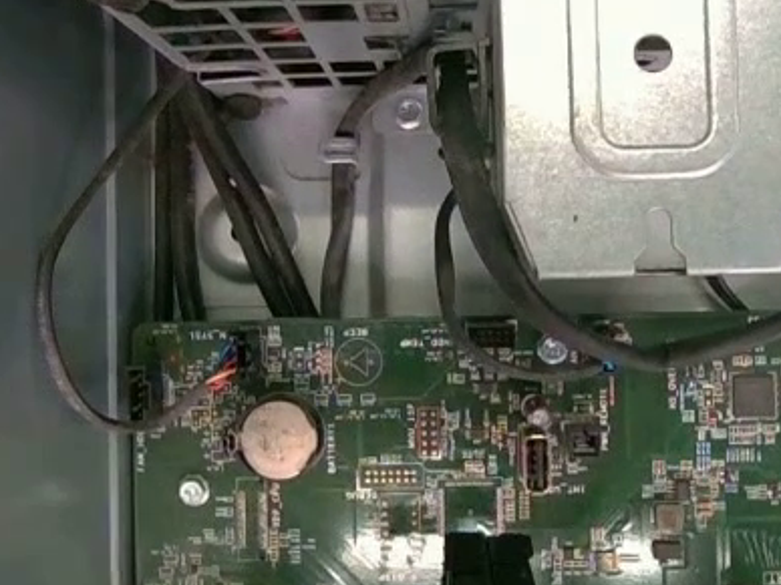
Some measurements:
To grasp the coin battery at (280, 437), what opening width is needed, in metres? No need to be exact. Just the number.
0.02
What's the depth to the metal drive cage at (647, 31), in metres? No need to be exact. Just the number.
0.13
